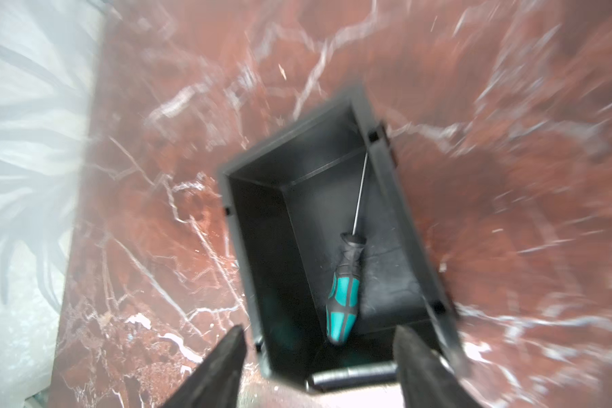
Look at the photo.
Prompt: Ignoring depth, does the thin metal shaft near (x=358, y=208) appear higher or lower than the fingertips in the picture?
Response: higher

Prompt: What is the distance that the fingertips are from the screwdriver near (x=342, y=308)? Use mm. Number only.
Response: 95

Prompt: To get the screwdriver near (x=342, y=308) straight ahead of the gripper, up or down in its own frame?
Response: down

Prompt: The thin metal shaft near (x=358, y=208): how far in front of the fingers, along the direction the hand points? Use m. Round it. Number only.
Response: 0.12

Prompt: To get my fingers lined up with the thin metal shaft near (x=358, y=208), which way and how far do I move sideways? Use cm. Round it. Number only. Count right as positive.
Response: 4

